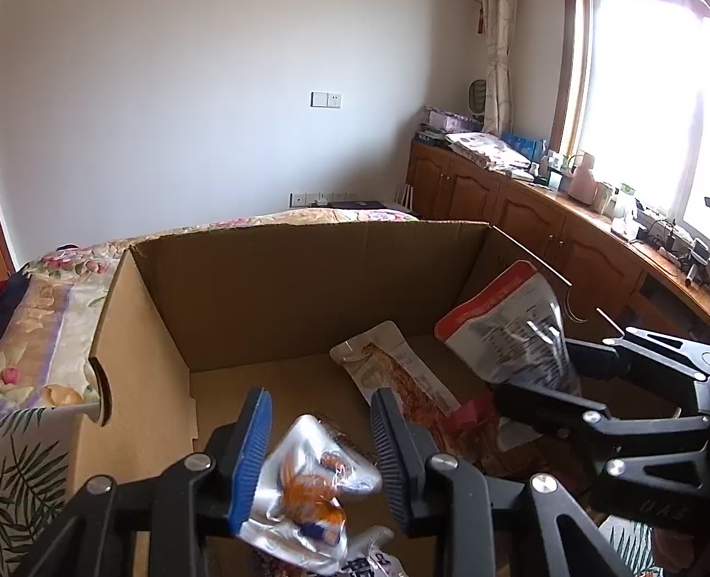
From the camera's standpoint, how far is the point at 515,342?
5.68 inches

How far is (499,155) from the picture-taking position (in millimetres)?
1496

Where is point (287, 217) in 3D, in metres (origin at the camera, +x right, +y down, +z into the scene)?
(-0.234, -0.250, 1.161)

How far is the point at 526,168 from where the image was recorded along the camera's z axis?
1.46 m

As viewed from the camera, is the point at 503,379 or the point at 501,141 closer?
the point at 503,379

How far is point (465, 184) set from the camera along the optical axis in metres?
1.67

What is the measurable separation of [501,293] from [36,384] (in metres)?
0.70

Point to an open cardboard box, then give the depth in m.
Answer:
(271, 280), 0.242 m

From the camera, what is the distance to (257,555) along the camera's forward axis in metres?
0.14

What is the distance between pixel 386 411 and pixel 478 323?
0.08m

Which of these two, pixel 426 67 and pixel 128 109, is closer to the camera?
pixel 128 109

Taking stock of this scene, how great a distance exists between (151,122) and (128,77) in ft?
0.94

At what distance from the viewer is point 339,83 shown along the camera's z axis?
1.63 metres

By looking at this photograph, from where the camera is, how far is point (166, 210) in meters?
1.62

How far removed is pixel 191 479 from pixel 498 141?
1947 mm

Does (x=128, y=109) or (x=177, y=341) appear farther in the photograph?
(x=128, y=109)

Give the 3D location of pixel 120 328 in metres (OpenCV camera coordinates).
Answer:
(-0.118, 0.019, 0.142)

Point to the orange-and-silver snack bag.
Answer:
(309, 502)

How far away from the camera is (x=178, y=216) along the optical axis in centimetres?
167.3
